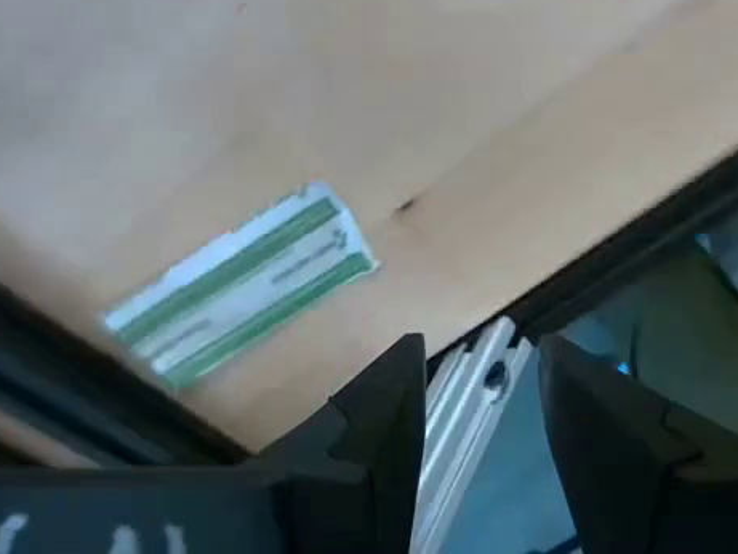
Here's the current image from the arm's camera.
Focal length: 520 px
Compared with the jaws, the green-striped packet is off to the left.
